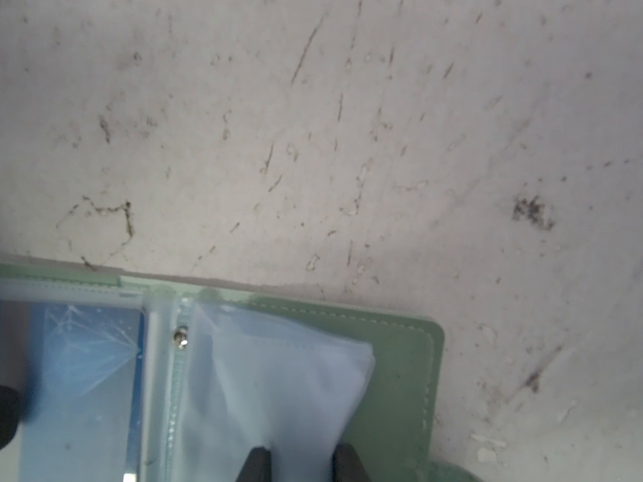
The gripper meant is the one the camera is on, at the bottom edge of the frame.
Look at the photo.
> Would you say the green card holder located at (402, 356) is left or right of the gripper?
right
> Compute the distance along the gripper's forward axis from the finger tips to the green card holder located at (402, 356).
roughly 1.9 centimetres
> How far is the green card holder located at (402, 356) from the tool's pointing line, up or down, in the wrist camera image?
2.2 centimetres up
